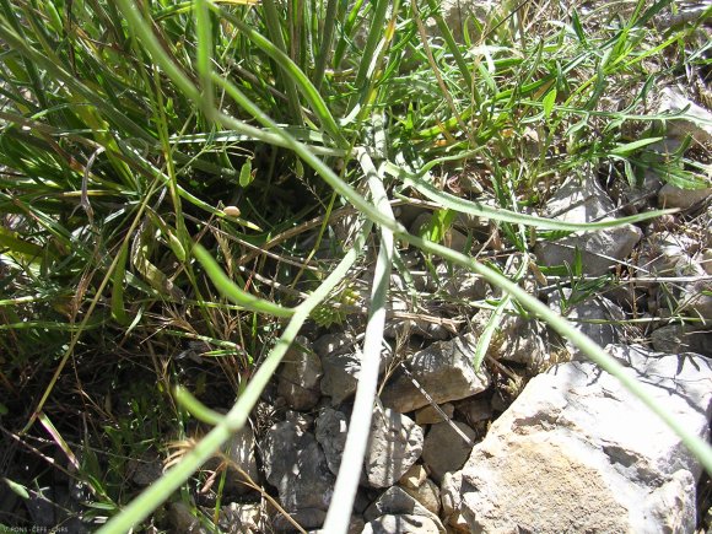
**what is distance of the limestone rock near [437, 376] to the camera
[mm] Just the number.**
652

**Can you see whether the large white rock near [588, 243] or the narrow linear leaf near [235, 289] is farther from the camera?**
large white rock

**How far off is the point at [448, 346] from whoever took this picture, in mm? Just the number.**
658

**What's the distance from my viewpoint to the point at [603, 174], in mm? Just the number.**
721

